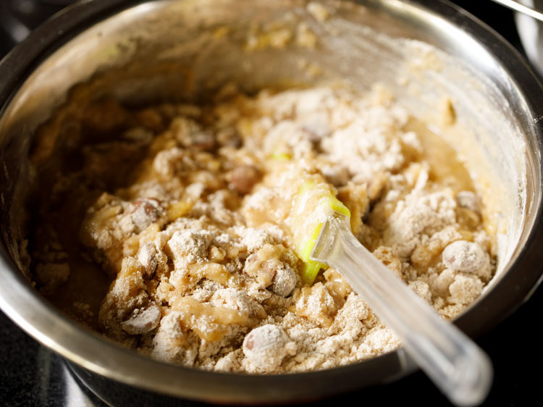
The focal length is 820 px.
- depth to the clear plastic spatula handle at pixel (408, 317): 284 millimetres
